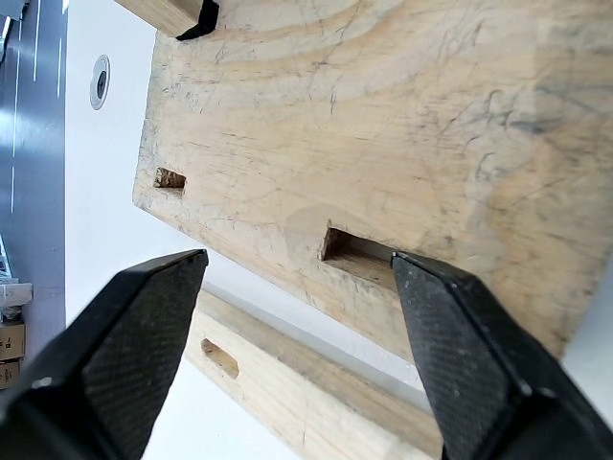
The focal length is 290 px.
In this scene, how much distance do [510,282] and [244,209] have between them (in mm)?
106

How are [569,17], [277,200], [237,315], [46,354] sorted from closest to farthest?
[46,354] < [569,17] < [277,200] < [237,315]

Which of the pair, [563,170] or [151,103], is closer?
[563,170]

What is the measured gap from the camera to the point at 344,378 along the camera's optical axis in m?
0.115

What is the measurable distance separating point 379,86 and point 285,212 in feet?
0.188

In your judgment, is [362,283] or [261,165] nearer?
[362,283]

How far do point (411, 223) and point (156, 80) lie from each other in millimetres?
186

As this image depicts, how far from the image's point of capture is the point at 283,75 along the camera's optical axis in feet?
0.407

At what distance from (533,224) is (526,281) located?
0.048 ft

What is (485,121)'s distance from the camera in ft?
0.264

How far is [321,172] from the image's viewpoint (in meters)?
0.112

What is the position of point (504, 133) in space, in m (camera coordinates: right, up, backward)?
(0.053, 0.030, -0.078)

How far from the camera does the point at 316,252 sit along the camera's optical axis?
0.370 feet

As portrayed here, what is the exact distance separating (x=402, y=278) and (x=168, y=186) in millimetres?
162

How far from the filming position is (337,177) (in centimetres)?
10.7

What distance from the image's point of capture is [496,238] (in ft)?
0.261

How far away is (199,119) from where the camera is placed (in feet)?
0.520

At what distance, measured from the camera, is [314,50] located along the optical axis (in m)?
0.115

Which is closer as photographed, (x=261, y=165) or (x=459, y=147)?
(x=459, y=147)

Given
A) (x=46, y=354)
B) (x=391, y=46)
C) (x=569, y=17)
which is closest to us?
(x=46, y=354)

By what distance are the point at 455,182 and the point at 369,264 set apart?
4.0cm

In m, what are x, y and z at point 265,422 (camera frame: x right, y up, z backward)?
(-0.019, -0.085, -0.140)

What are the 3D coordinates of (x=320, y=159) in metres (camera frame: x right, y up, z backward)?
(0.006, 0.033, -0.112)
